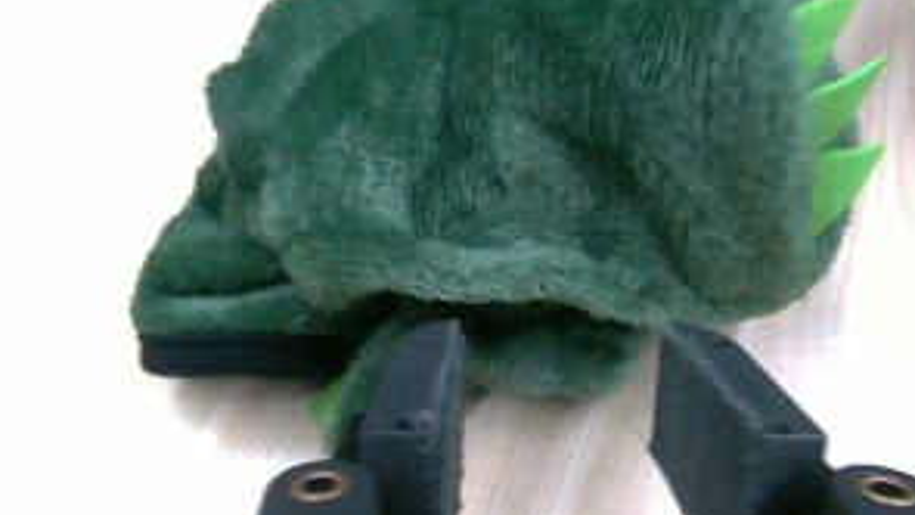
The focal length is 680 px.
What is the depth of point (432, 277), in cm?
13.0
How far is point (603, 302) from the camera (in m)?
0.14
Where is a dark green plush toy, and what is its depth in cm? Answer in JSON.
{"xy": [538, 153], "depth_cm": 12.8}
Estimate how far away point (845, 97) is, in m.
0.12
